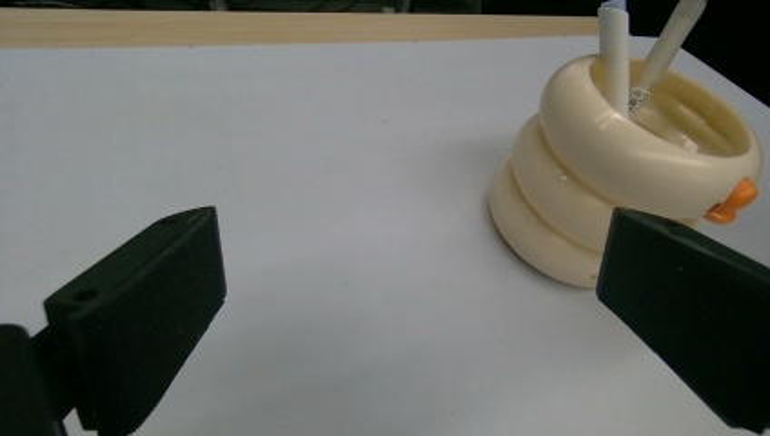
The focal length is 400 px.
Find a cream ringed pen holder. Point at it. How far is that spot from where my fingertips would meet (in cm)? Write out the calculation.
Where the fingertips would meet: pixel (418, 244), depth ≈ 11.4 cm
Cream ringed pen holder: pixel (669, 164), depth ≈ 16.1 cm
Ahead = object depth − fingertip depth = 16.1 − 11.4 = 4.7 cm
Right of the fingertips ≈ 10.7 cm
Down from the fingertips ≈ -3.0 cm
Straight-line distance = √(ahead² + right² + down²) = √(4.7² + 10.7² + (-3.0)²) = 12.1 cm
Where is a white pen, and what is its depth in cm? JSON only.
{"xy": [674, 26], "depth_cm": 19.3}
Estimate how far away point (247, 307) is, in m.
0.184
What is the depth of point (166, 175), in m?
0.223
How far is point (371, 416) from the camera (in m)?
0.165
